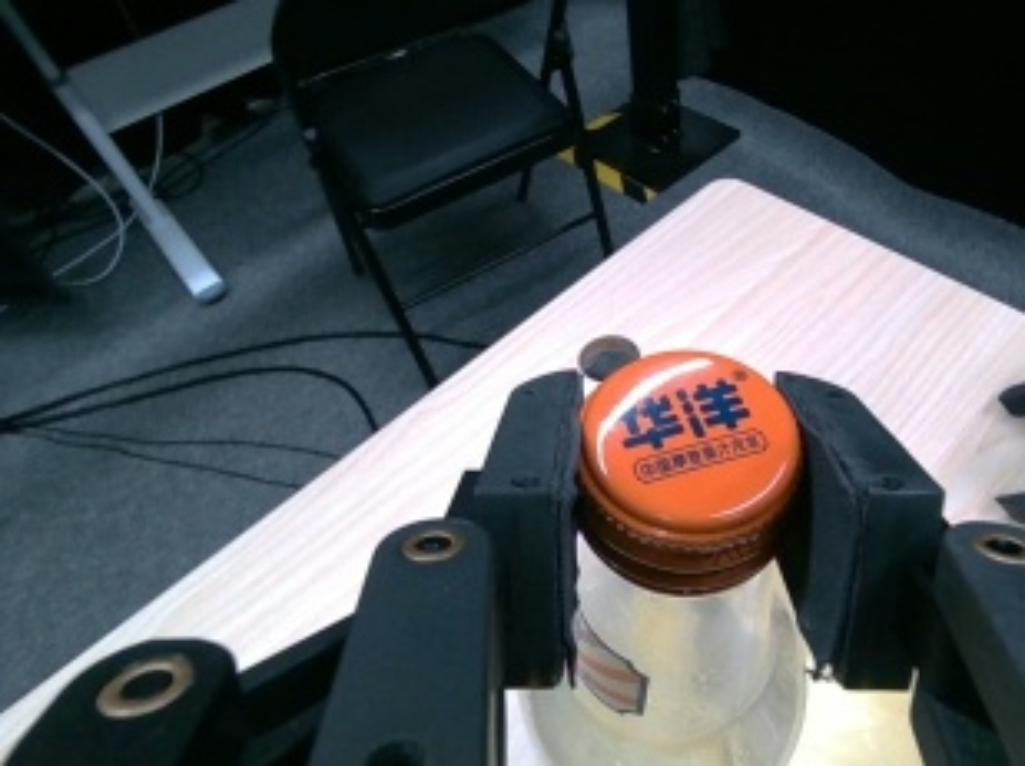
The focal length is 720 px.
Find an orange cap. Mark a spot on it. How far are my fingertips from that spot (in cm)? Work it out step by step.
Where the fingertips would meet: pixel (678, 445), depth ≈ 11.4 cm
Orange cap: pixel (691, 449), depth ≈ 9.0 cm
Forward = object depth − fingertip depth = 9.0 − 11.4 = -2.4 cm
Right of the fingertips ≈ 0.0 cm
Down from the fingertips ≈ -0.1 cm
Straight-line distance = √(forward² + right² + down²) = √((-2.4)² + 0.0² + (-0.1)²) = 2.4 cm
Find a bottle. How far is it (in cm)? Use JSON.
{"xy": [671, 714], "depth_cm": 11.0}
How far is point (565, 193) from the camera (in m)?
1.705
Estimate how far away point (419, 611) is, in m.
0.061
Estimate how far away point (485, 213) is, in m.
1.683
